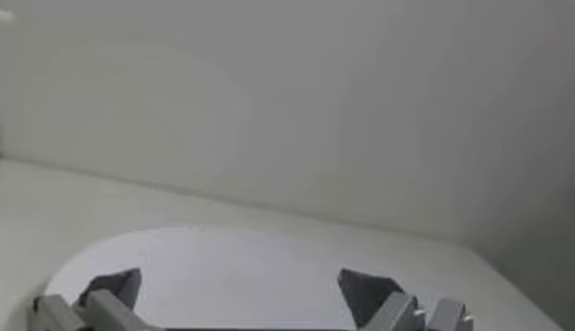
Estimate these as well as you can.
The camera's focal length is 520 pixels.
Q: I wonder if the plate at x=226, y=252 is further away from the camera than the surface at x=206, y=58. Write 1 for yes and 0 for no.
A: 0
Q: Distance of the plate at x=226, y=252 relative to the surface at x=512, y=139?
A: 420 millimetres
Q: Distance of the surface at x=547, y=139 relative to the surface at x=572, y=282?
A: 198 millimetres
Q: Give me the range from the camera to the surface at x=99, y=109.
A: 644 millimetres
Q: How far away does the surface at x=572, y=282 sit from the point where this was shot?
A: 738 millimetres
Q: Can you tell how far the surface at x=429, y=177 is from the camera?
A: 694 millimetres
